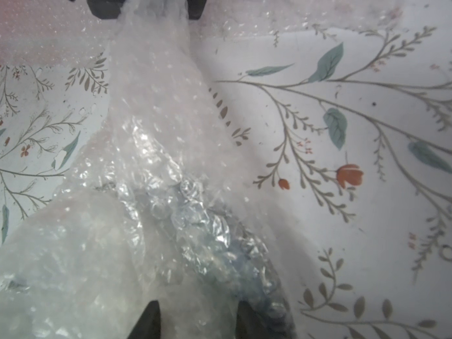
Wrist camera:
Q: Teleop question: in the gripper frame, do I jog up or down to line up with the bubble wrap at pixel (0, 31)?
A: up
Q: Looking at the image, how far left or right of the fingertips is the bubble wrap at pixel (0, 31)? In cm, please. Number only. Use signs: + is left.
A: 24.7
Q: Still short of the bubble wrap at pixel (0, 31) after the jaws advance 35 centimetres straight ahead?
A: No.
